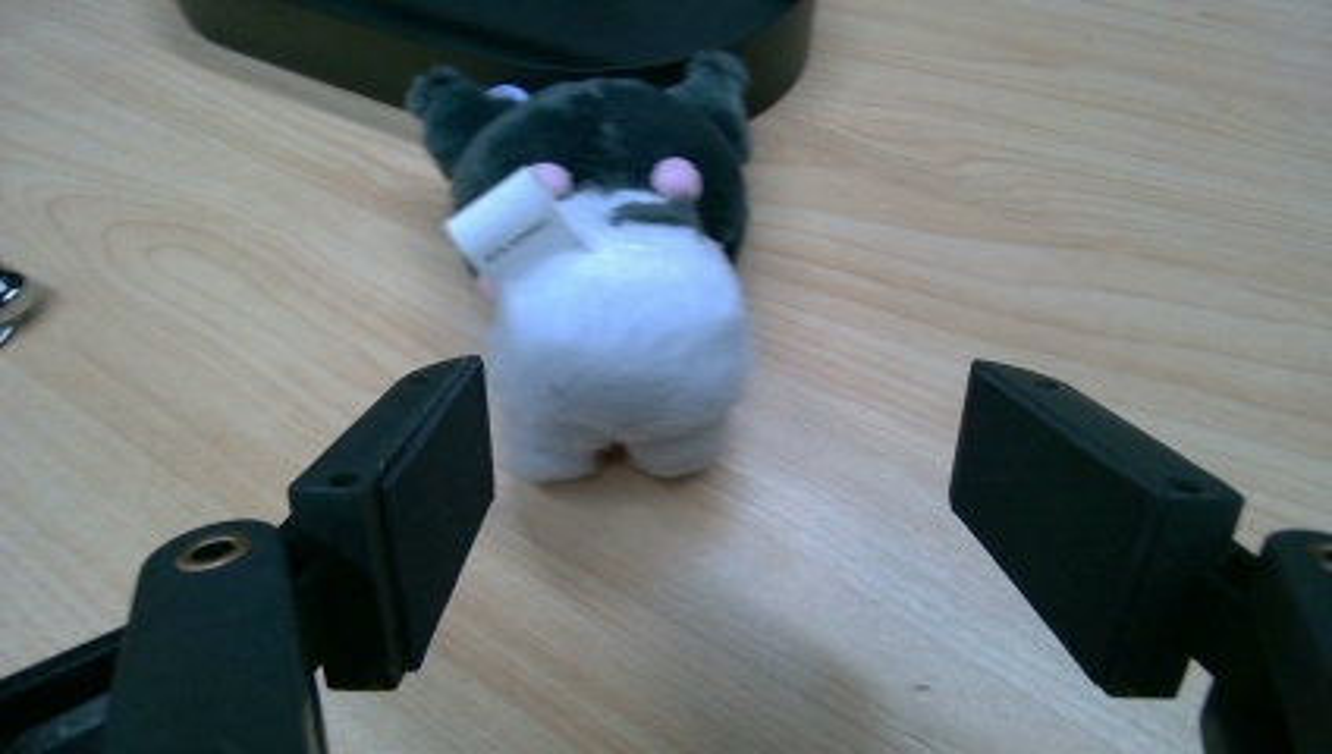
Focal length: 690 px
Q: If you scatter-plot the objects' pixel coordinates on matplotlib's default y-up axes without inverting them, which of the small paper tag at pixel (510, 227) or the plush toy is plotted lower?
A: the small paper tag
Q: Reading the picture downward from its upper edge, which comes last, the plush toy or the small paper tag at pixel (510, 227)?
A: the plush toy
